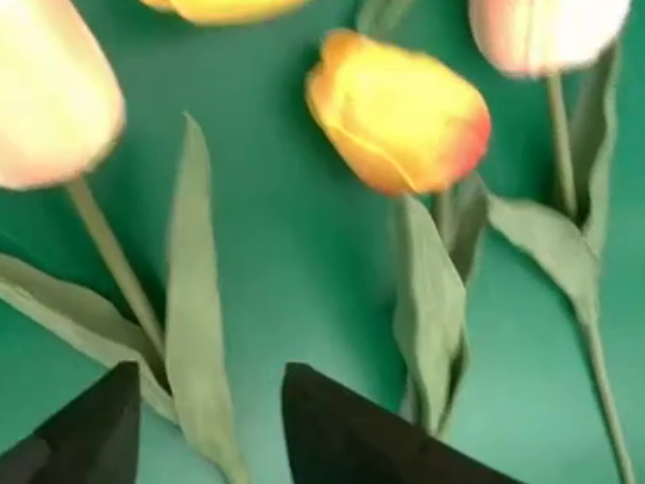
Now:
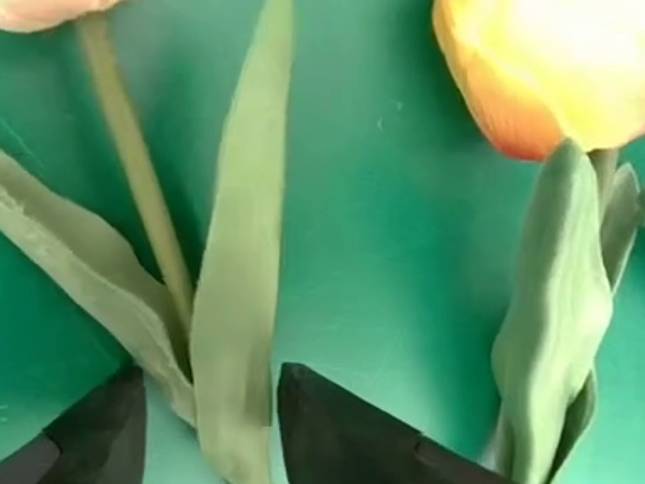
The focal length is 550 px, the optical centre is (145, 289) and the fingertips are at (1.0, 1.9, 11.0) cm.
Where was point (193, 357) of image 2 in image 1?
[169, 378]
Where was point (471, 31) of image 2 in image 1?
[332, 119]
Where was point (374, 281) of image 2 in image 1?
[298, 279]
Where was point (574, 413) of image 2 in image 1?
[456, 365]
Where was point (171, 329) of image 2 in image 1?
[151, 360]
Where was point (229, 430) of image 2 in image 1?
[204, 425]
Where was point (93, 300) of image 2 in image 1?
[93, 349]
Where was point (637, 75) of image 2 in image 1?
[444, 140]
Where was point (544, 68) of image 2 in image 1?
[384, 139]
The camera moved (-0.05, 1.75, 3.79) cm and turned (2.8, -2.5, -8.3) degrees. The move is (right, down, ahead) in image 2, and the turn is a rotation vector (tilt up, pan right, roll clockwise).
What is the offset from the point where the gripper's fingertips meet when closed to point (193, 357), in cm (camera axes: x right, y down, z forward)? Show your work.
Same point in image 1: (169, 378)
Lens distortion: small
Without the rotation = (169, 378) rotated by (-2.8, 2.5, 8.3) degrees = (178, 410)
Disparity in y = 410 − 357 = 53 px
Pixels from centre = 410 − 289 = 121 px
Depth = (focal length × move down − pixels from centre × move ahead) / disparity = (550 × 1.75 − 121 × 3.79) / 53 = (962.5 − 458.59) / 53 = 503.91 / 53 = 9.5 cm
Right of the camera = (x − centre x) × depth / focal length = (193 − 145) × 9.5 / 550 = 0.8 cm
Down from the camera = (y − centre y) × depth / focal length = (357 − 289) × 9.5 / 550 = 1.2 cm
Offset = (right, down, depth) − fingertips = (0.8, 1.2, 9.5) − (1.0, 1.9, 11.0) = (-0.2, -0.7, -1.5) cm
If I closed now, would that point be between the fingertips? maybe
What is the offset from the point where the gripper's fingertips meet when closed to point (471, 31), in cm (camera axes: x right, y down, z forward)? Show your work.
Same point in image 1: (332, 119)
Lens distortion: small
Without the rotation = (332, 119) rotated by (-2.8, 2.5, 8.3) degrees = (377, 176)
Disparity in y = 176 − 31 = 145 px
Pixels from centre = 176 − 289 = -113 px
Depth = (focal length × move down − pixels from centre × move ahead) / disparity = (550 × 1.75 − (-113) × 3.79) / 145 = (962.5 − (-428.27)) / 145 = 1390.77 / 145 = 9.6 cm
Right of the camera ≈ 5.8 cm
Down from the camera ≈ -4.6 cm
Offset = (right, down, depth) − fingertips = (5.8, -4.6, 9.6) − (1.0, 1.9, 11.0) = (4.8, -6.5, -1.4) cm
If I closed now, would that point be between the fingertips? no
